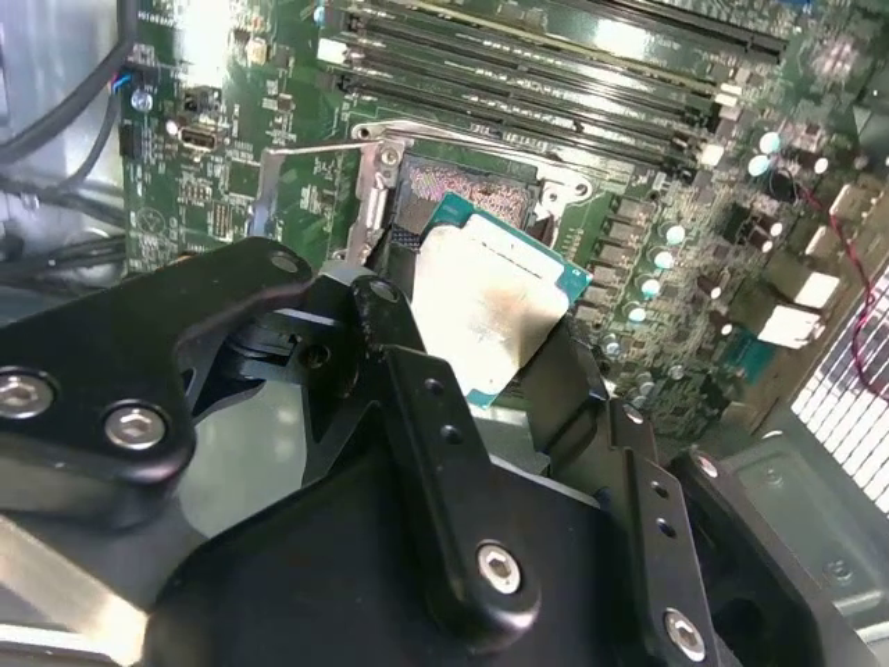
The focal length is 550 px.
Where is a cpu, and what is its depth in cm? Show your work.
Location: (489, 309)
Endpoints: (416, 258), (541, 345)
Apparent size = √((541 - 416)² + (345 - 258)²) = 152 px
Actual size ≈ 4.3 cm
Depth = focal length · actual size / apparent size = 550 · 4.3 / 152 = 15.6 cm
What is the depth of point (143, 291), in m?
0.084
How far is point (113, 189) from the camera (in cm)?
24.9
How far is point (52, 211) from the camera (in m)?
0.254
